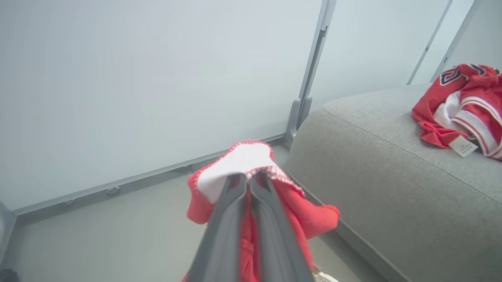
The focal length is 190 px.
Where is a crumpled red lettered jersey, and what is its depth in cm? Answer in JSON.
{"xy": [462, 98], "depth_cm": 32.0}
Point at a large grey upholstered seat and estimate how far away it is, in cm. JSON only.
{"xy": [372, 188], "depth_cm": 38.2}
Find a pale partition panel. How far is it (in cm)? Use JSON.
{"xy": [156, 85], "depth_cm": 47.1}
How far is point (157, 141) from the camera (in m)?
0.555
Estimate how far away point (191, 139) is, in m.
0.617
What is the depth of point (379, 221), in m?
0.383
